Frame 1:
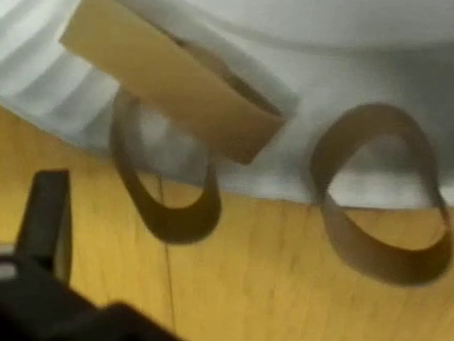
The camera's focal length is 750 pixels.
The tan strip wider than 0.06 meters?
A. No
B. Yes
A
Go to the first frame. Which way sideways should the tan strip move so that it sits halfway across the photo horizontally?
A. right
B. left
B
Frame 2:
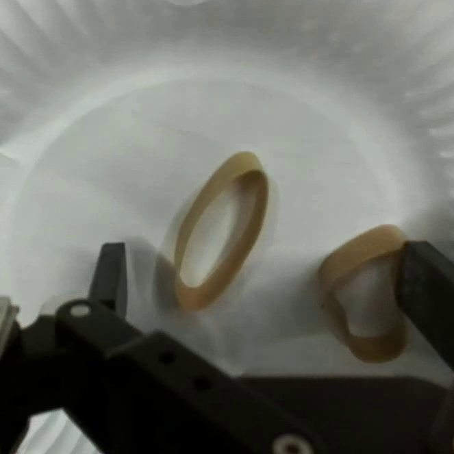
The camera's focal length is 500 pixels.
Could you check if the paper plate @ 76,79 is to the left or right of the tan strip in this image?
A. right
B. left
B
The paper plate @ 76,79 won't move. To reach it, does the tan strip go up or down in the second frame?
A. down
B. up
B
